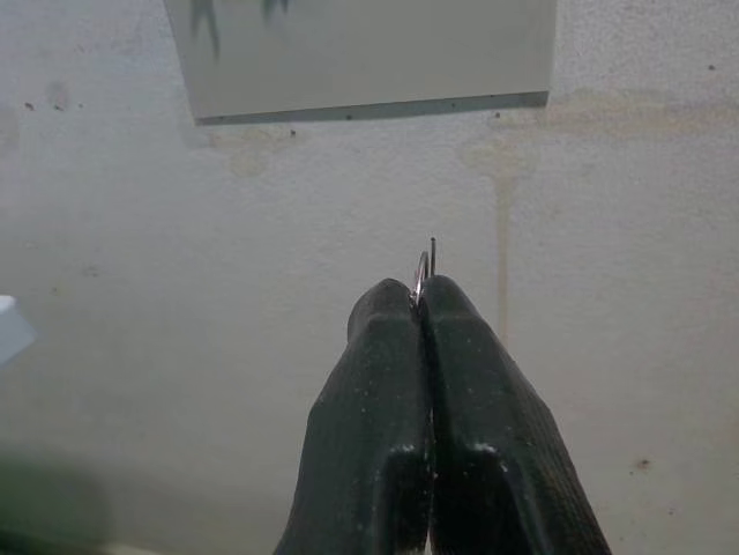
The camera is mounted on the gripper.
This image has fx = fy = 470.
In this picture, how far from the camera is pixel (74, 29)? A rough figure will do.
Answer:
16 in
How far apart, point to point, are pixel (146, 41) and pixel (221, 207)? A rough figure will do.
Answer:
6 in
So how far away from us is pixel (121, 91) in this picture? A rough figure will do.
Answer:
17 in
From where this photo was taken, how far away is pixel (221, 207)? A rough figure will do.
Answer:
18 in
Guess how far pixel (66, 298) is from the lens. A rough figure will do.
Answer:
23 in
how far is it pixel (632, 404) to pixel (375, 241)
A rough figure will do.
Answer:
11 in
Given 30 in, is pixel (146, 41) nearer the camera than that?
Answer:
yes
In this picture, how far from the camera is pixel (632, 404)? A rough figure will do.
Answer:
16 in
